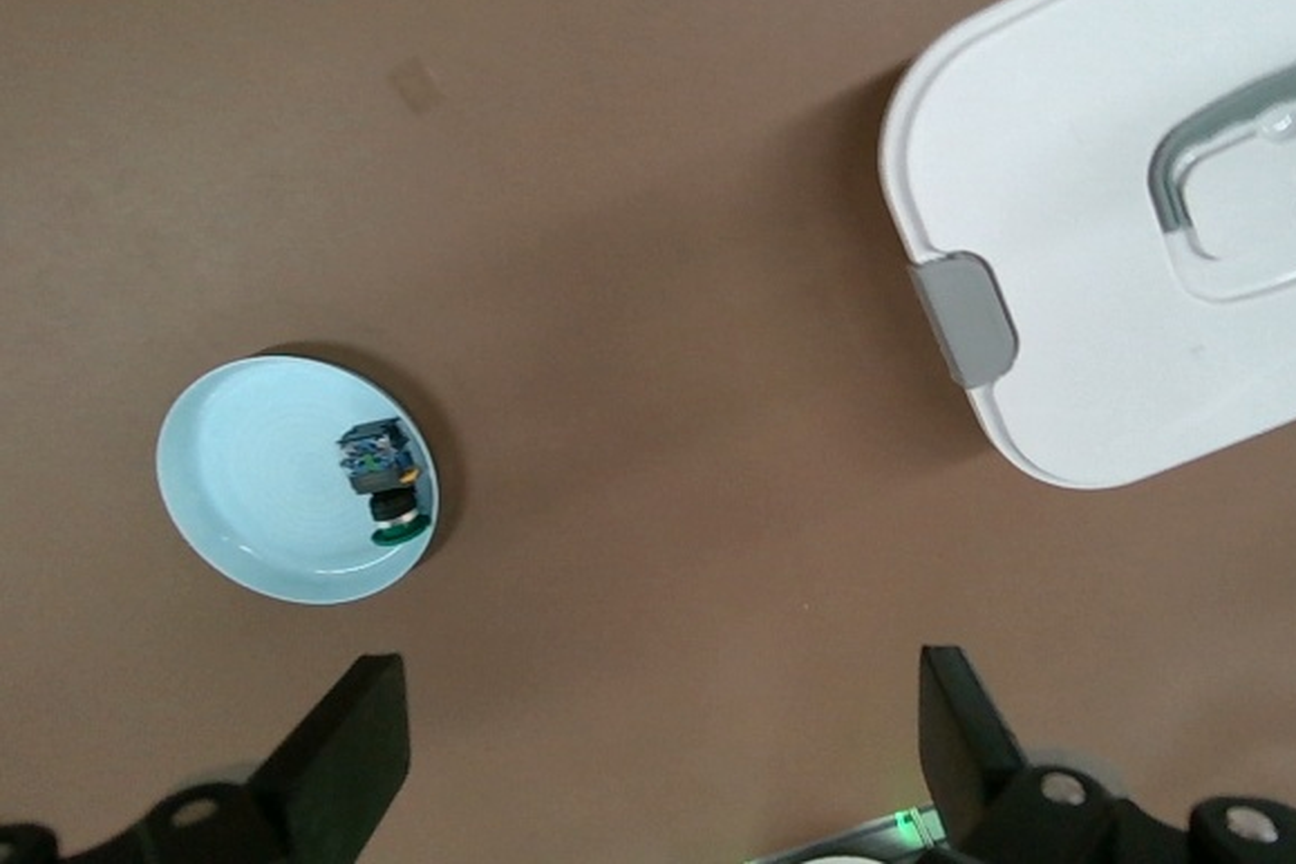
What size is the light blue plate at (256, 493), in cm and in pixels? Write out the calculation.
Physical span ≈ 18.5 cm
Opposite edges: (168, 414), (426, 543)
Span in pixels = √((426 - 168)² + (543 - 414)²) = 288 px
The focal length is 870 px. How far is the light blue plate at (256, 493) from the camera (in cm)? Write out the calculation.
Depth = focal length · physical span / span in pixels = 870 · 18.5 / 288 = 55.9 cm
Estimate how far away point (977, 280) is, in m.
0.389
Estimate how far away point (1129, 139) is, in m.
0.371
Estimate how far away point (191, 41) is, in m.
0.503
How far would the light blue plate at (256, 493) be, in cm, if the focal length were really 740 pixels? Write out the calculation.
Depth = focal length · physical span / span in pixels = 740 · 18.5 / 288 = 47.5 cm
